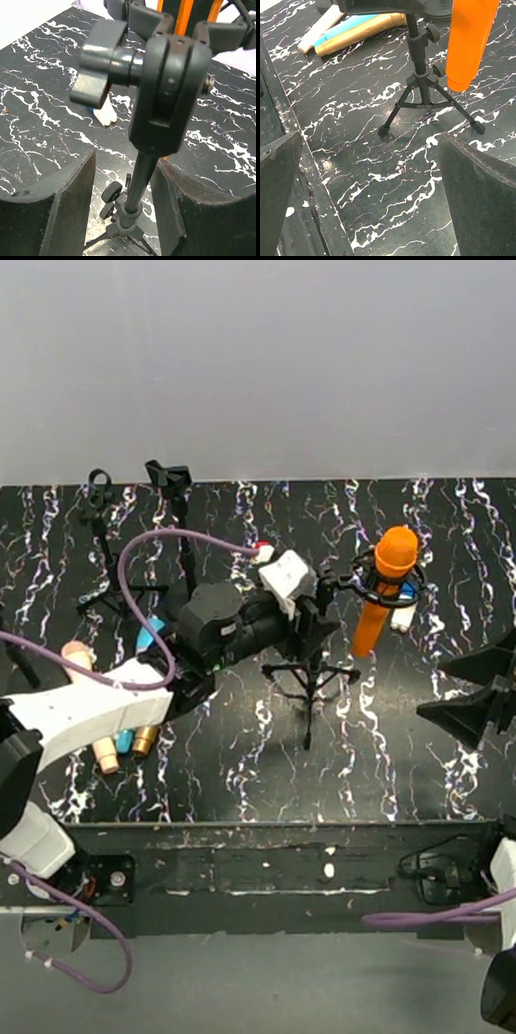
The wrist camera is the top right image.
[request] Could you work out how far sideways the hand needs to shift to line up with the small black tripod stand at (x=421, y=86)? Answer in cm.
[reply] Right 7.3cm.
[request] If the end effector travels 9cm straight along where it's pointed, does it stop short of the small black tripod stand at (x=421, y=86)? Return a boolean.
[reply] True
